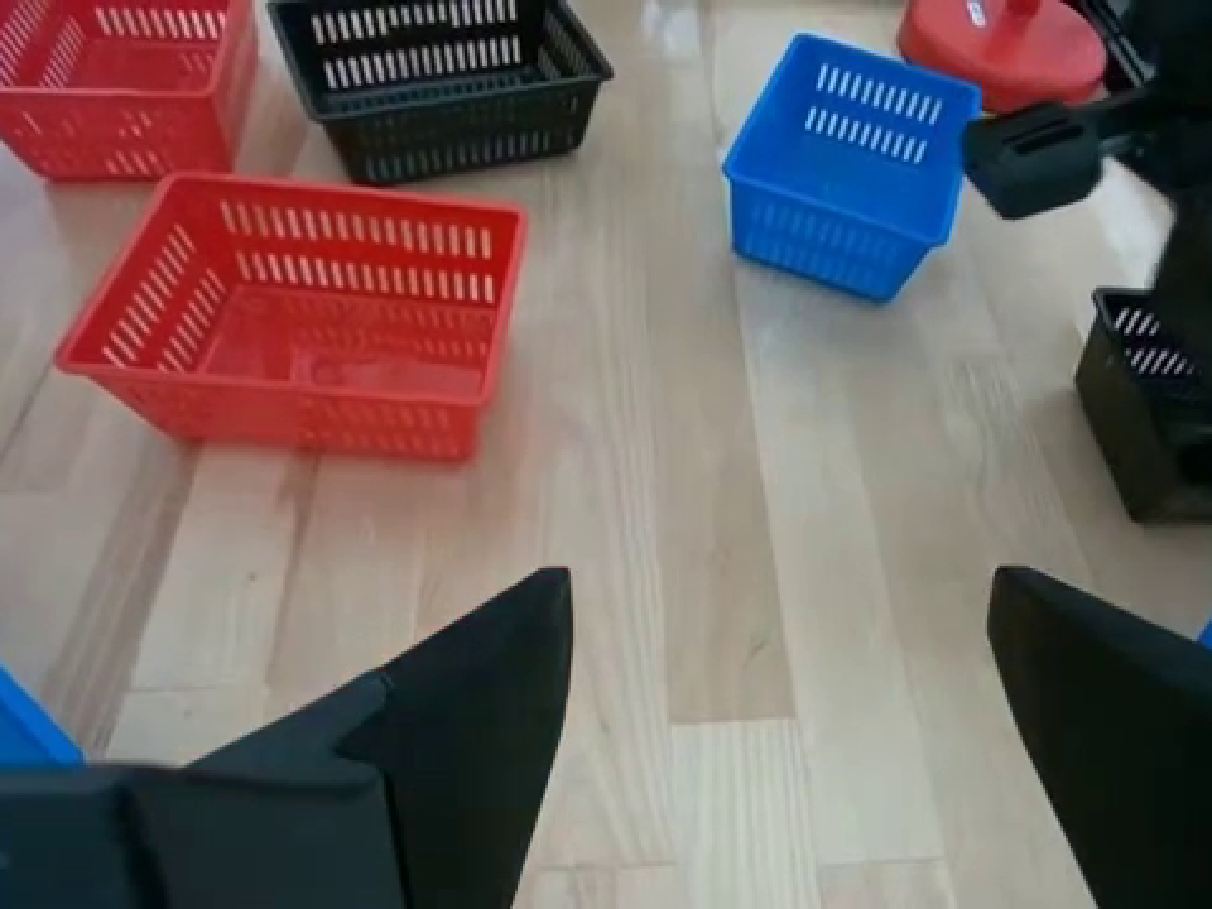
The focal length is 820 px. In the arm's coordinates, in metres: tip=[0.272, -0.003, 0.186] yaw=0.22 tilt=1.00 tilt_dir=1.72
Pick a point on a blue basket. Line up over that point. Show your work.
Blue basket: at (842, 167)
Spot straight below the gripper: (671, 871)
Gap right in the picture ≈ 0.095 m
Gap up in the picture ≈ 0.392 m
Picture right, in the arm's axes = (cos(yaw), sin(yaw)) = (cos(0.22), sin(0.22)) = (0.976, 0.218)
Picture up, in the arm's axes = (-sin(yaw), cos(yaw)) = (-0.218, 0.976)
Move = gap right × picture right + gap up × picture up = 0.095 × (0.976, 0.218) + 0.392 × (-0.218, 0.976) = (0.007, 0.403) m
New position = tip + move = (0.272, -0.003) + (0.007, 0.403) = (0.279, 0.400) m
Distance to move = √(0.007² + 0.403²) = 0.403 m
Lined up to begin with (within 0.02 m)? 0.403 ≥ 0.02, so no
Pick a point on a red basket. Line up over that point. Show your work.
Red basket: at (291, 326)
Spot straight below the gripper: (671, 871)
Gap right in the picture ≈ -0.181 m
Gap up in the picture ≈ 0.221 m
Picture right, in the arm's axes = (cos(yaw), sin(yaw)) = (cos(0.22), sin(0.22)) = (0.976, 0.218)
Picture up, in the arm's axes = (-sin(yaw), cos(yaw)) = (-0.218, 0.976)
Move = gap right × picture right + gap up × picture up = -0.181 × (0.976, 0.218) + 0.221 × (-0.218, 0.976) = (-0.225, 0.176) m
New position = tip + move = (0.272, -0.003) + (-0.225, 0.176) = (0.047, 0.173) m
Distance to move = √((-0.225)² + 0.176²) = 0.286 m
Lined up to begin with (within 0.02 m)? 0.286 ≥ 0.02, so no
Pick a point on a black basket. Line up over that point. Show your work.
Black basket: at (460, 114)
Spot straight below the gripper: (671, 871)
Gap right in the picture ≈ -0.119 m
Gap up in the picture ≈ 0.337 m
Picture right, in the arm's axes = (cos(yaw), sin(yaw)) = (cos(0.22), sin(0.22)) = (0.976, 0.218)
Picture up, in the arm's axes = (-sin(yaw), cos(yaw)) = (-0.218, 0.976)
Move = gap right × picture right + gap up × picture up = -0.119 × (0.976, 0.218) + 0.337 × (-0.218, 0.976) = (-0.190, 0.303) m
New position = tip + move = (0.272, -0.003) + (-0.190, 0.303) = (0.082, 0.300) m
Distance to move = √((-0.190)² + 0.303²) = 0.358 m
Lined up to begin with (within 0.02 m)? 0.358 ≥ 0.02, so no
